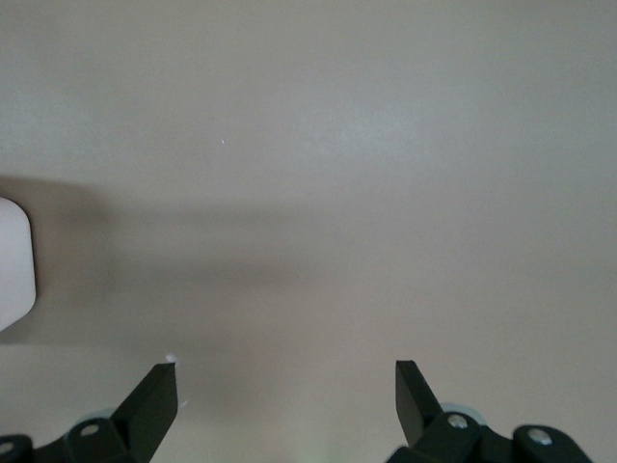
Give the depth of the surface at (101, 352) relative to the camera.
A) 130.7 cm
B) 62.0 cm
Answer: B
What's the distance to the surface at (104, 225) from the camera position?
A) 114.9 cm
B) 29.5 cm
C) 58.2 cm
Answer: C
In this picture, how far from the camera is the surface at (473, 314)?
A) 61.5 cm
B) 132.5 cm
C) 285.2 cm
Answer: A
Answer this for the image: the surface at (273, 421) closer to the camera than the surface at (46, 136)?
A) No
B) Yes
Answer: A
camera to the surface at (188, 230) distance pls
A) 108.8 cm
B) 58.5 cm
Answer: B
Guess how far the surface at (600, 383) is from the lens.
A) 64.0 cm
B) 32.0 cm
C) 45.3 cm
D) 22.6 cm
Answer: A
